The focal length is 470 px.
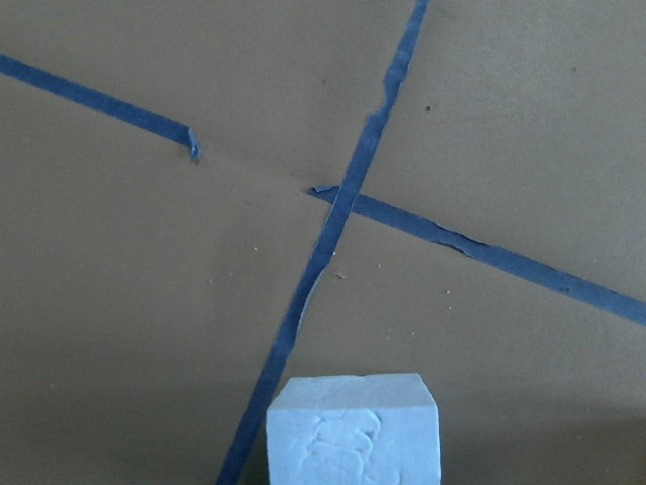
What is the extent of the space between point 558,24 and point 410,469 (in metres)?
0.230

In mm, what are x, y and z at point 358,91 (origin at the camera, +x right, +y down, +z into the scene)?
(19, -80, 248)

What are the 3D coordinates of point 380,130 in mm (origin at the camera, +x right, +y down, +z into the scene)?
(30, -58, 245)

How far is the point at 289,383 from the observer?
22.6 cm

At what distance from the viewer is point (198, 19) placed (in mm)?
261

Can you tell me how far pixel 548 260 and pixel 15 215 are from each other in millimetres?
285

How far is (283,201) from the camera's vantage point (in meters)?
0.245

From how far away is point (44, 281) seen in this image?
0.252m

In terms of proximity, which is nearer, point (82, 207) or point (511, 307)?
point (511, 307)

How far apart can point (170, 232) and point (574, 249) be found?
0.682 ft

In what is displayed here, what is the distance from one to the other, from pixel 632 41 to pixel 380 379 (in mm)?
216

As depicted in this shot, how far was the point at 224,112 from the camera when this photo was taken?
0.253 meters

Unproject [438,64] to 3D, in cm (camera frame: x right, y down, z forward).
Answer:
(6.1, -9.3, 24.6)

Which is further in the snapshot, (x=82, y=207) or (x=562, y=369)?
(x=82, y=207)

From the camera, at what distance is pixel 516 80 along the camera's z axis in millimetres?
243

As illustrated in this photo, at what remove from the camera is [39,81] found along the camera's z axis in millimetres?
265

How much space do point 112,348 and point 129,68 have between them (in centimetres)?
15.4

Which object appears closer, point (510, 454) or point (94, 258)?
point (510, 454)

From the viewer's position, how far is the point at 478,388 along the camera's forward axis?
0.749ft

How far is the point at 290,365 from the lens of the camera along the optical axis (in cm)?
23.6

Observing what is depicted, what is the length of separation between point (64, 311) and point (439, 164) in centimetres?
21.4
